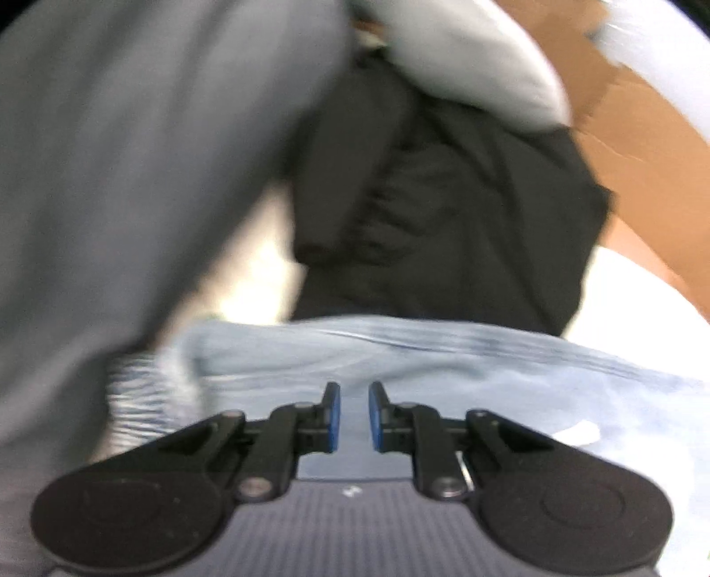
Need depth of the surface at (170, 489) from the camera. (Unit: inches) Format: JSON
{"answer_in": 2.0}
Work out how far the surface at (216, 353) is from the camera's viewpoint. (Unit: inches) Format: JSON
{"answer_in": 7.4}
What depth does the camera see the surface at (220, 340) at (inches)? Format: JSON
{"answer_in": 7.5}
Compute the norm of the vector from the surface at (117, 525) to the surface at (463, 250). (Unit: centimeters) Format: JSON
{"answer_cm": 20.2}
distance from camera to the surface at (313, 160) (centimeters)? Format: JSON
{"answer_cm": 19.1}
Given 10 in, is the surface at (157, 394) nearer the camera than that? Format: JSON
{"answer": true}
